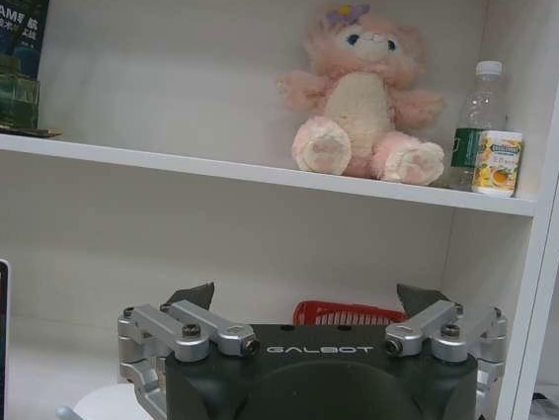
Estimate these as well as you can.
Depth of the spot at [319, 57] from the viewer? 0.583 m
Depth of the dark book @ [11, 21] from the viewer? 0.630 m
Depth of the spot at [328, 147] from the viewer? 0.464 m
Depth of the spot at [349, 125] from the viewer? 0.533 m
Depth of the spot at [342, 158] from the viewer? 0.472 m
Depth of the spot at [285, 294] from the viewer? 0.707 m
